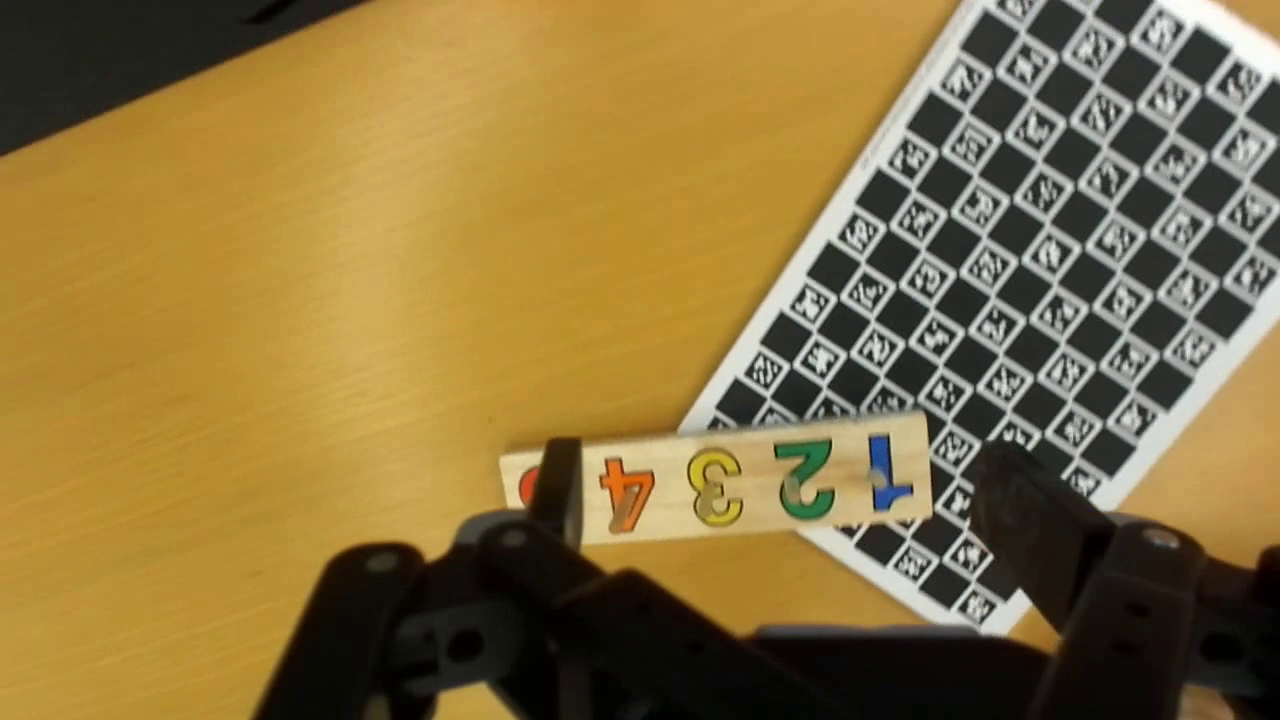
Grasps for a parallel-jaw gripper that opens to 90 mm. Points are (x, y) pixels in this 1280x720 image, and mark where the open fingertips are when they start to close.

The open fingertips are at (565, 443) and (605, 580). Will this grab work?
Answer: No

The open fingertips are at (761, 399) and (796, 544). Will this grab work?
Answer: Yes

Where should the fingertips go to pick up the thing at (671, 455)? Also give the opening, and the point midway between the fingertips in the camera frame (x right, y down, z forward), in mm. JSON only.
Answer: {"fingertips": [[743, 402], [760, 545]], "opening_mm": 77, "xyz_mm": [56, 57, 377]}

